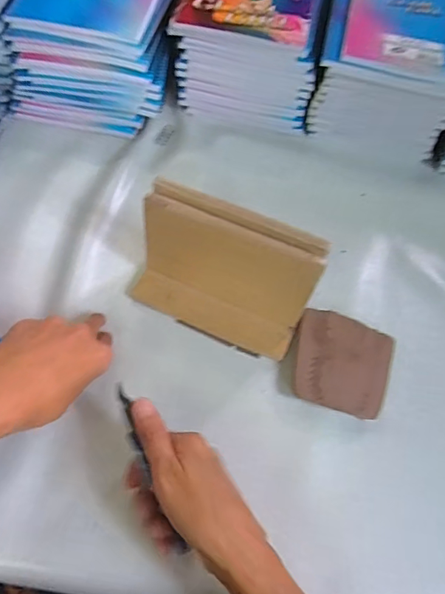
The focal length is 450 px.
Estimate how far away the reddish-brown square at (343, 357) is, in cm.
41.8
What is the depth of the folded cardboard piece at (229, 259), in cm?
39.9
